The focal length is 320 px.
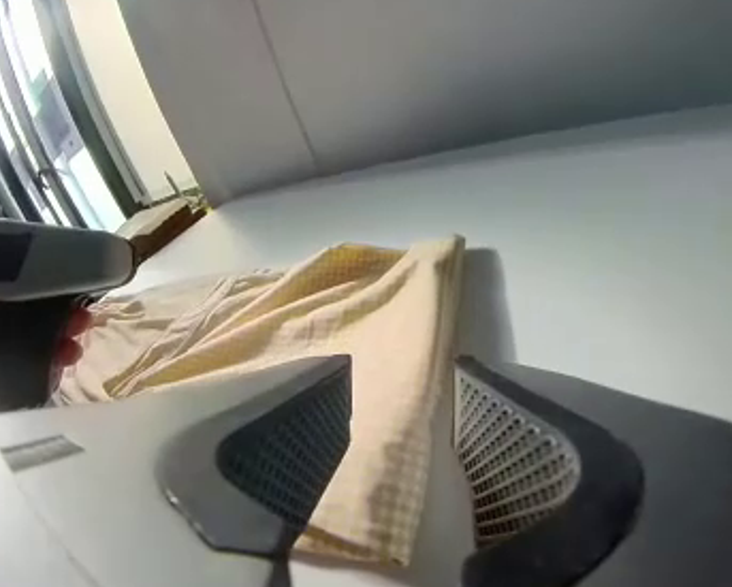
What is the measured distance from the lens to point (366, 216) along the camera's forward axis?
439 mm

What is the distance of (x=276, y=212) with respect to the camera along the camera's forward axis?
0.60 meters

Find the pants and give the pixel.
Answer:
(357, 363)

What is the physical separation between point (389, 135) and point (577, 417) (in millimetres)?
632

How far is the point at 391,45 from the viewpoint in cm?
47.2

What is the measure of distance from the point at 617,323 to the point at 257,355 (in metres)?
0.27

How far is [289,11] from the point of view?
47.4 centimetres

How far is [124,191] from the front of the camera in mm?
1404

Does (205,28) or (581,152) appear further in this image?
(205,28)

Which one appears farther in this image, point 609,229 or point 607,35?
point 607,35

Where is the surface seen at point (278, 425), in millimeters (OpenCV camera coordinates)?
(-22, 34, 84)

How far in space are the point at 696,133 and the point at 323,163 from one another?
2.293 feet

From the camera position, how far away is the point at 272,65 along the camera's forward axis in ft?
1.84

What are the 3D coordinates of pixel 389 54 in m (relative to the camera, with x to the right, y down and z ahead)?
(0.034, -0.437, 0.485)

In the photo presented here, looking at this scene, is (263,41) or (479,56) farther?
(263,41)

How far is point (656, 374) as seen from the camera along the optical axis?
142 millimetres

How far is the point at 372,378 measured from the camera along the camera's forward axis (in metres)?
0.21

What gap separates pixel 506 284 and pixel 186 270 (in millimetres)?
517
